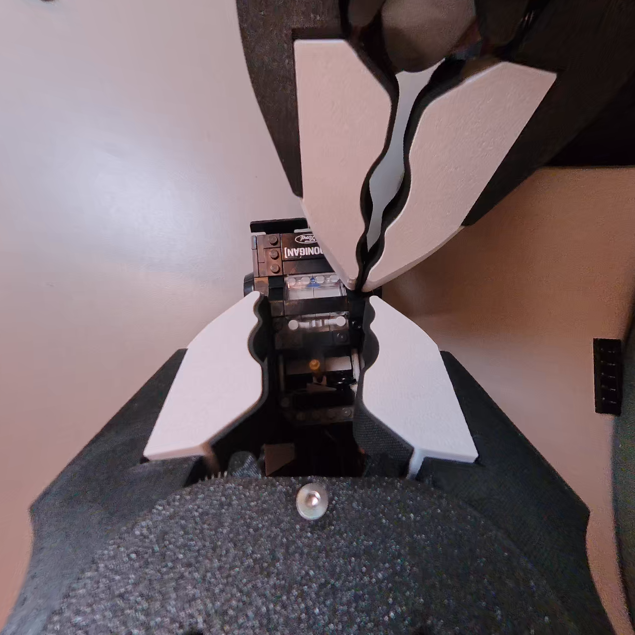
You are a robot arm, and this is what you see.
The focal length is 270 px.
### Depth of the point at column 351, row 582 from the viewer? (Unit: millimetres)
around 40 mm

### I want to know how far the point at column 385, row 25 is from the point at column 351, row 582. (Unit: millimetres)
around 129 mm

### Does the camera see the point at column 302, row 112 at a greater distance than the point at column 264, row 600? Yes or no?
yes

### I need to know: is the point at column 385, row 25 over 200 mm from the camera? Yes or no?
no

### What is the depth value of the point at column 283, row 3? (Unit: millimetres)
around 62 mm

### Camera-to-point at column 346, row 251 range? (Unit: millimetres)
around 110 mm

### Estimate depth: the point at column 108, row 225. (Unit: millimetres)
around 171 mm

### If you measured straight from the point at column 283, row 3 to the point at column 264, row 600 with a ruler, what would you get? (Unit: millimetres)
around 116 mm

